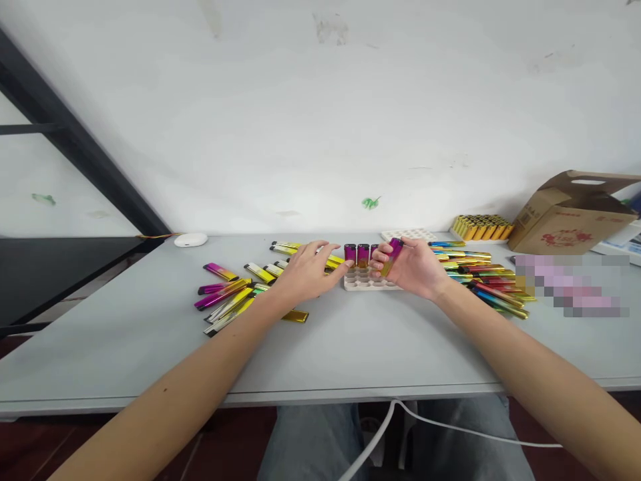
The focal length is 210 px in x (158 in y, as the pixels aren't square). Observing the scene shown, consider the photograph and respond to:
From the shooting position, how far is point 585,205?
34.3 centimetres

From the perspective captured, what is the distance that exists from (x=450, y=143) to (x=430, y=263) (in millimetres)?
343

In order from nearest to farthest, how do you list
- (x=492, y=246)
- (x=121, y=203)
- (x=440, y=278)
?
(x=440, y=278)
(x=492, y=246)
(x=121, y=203)

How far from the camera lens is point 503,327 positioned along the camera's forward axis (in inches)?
8.23

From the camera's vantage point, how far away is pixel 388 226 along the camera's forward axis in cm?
51.9

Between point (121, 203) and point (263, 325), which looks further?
point (121, 203)

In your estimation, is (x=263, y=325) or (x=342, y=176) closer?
(x=263, y=325)

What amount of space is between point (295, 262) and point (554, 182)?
535 millimetres

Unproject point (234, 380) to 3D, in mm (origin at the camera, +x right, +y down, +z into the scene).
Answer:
(-89, 199, 246)

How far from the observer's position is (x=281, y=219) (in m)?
0.535

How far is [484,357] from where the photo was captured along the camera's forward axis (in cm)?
21.9

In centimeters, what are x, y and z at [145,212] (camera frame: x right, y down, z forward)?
(-37.8, -8.3, 54.3)

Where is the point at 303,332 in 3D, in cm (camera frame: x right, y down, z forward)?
(-2.1, 16.5, 29.6)

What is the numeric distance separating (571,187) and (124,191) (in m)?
0.899

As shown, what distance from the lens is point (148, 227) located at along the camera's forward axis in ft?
1.868

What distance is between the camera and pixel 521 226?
0.402 metres

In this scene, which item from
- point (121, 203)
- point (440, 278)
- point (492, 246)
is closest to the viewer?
point (440, 278)

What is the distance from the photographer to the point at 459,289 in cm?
24.2

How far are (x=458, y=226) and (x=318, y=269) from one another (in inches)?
15.17

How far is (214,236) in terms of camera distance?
1.930ft

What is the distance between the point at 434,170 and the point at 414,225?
178mm

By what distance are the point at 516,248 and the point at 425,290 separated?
0.333 m
